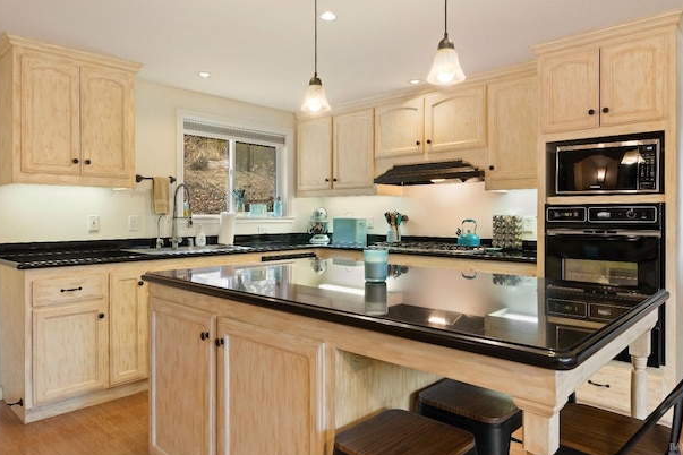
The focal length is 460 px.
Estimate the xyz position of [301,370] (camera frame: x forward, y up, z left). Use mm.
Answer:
(1483, -463, 128)

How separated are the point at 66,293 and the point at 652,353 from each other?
351cm

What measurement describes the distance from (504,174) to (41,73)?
333cm

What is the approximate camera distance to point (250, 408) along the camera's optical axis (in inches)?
65.2

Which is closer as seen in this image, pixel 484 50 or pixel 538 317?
pixel 538 317

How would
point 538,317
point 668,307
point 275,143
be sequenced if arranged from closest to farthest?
point 538,317, point 668,307, point 275,143

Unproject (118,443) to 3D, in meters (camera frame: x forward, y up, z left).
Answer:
(2.51, -1.17, 1.21)

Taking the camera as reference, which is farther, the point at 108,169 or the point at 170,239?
the point at 170,239

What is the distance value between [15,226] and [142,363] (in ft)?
4.25

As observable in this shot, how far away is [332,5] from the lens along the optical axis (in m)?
2.47

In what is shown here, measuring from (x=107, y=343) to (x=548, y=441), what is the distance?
285 centimetres

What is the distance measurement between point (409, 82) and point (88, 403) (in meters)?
3.37

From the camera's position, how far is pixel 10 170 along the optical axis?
2.93 metres

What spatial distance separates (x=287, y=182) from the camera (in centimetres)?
498

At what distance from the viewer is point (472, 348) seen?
1052 millimetres

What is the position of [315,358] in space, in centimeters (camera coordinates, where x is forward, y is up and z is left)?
(144, -41, 8)

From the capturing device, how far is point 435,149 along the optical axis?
155 inches

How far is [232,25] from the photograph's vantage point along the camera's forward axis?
273 cm

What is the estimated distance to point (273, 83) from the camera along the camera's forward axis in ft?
12.7

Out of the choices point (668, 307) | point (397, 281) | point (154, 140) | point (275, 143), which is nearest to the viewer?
point (397, 281)

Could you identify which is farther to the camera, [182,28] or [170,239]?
[170,239]

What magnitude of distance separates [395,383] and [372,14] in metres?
2.00

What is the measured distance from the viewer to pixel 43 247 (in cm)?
330
